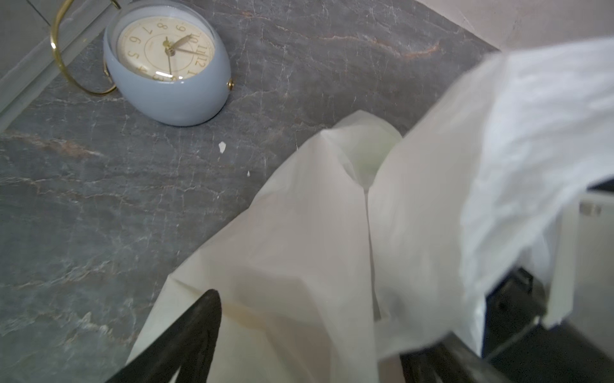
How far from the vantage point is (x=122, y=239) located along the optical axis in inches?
6.46

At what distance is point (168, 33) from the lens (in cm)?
16.9

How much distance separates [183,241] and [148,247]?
0.025 m

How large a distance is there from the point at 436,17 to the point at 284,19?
23.8cm

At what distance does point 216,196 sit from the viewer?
18.7 centimetres

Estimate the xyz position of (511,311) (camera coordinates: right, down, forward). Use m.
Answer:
(0.079, 0.047, 0.083)

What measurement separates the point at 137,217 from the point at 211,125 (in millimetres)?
94

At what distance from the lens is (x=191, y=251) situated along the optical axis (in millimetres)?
172

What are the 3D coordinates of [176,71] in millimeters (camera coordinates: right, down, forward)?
(-99, -80, 163)

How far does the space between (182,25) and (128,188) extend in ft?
0.430

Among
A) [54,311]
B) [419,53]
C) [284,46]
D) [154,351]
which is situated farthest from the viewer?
[419,53]

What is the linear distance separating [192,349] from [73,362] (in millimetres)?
144

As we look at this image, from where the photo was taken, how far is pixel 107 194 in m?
0.170

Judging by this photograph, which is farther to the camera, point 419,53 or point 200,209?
point 419,53

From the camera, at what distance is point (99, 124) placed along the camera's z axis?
182 millimetres

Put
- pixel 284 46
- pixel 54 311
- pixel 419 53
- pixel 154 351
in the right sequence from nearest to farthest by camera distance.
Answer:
pixel 154 351
pixel 54 311
pixel 284 46
pixel 419 53

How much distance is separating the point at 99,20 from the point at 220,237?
233 mm

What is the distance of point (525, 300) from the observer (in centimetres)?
8.0

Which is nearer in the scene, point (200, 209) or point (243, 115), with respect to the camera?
point (200, 209)

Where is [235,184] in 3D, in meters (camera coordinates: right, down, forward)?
(-0.064, 0.002, 0.193)

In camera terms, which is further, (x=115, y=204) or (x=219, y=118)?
(x=219, y=118)

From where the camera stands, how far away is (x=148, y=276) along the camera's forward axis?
0.161 meters

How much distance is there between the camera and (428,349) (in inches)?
2.88
